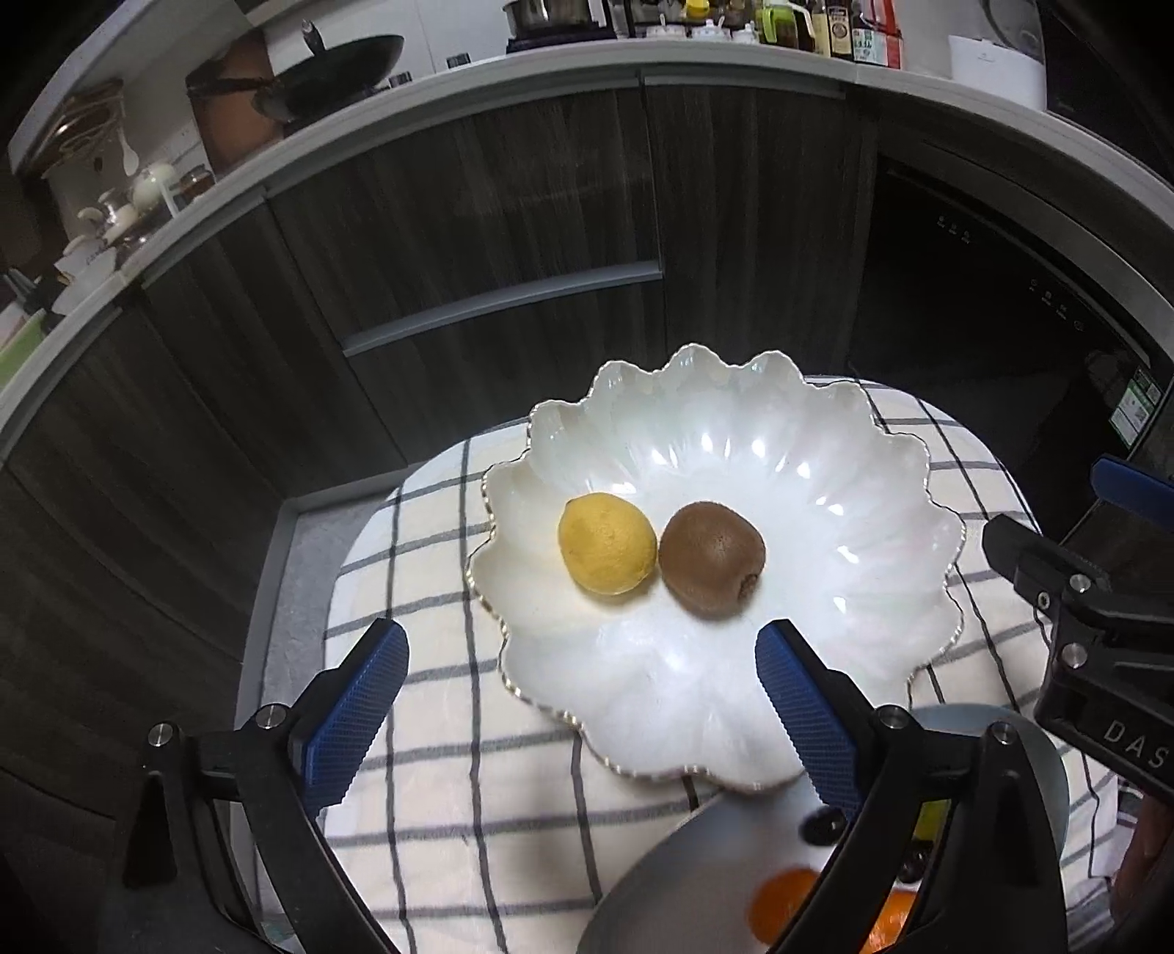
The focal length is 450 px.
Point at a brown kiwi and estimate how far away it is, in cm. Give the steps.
Location: (711, 551)
Endpoints: (675, 595), (743, 518)
Size in the image = sqrt((743 - 675)**2 + (595 - 518)**2) = 103 px
Physical size ~ 5.8 cm
Depth = focal length * physical size / size in the image = 450 * 5.8 / 103 = 25.3 cm
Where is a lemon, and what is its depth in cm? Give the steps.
Location: (605, 534)
Endpoints: (591, 493), (624, 592)
Size in the image = sqrt((624 - 591)**2 + (592 - 493)**2) = 104 px
Physical size ~ 6.0 cm
Depth = focal length * physical size / size in the image = 450 * 6.0 / 104 = 26.0 cm
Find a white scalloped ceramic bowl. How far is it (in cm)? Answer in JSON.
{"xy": [658, 687], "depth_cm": 23.9}
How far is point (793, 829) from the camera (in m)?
0.174
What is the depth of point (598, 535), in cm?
25.2
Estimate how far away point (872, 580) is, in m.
0.243
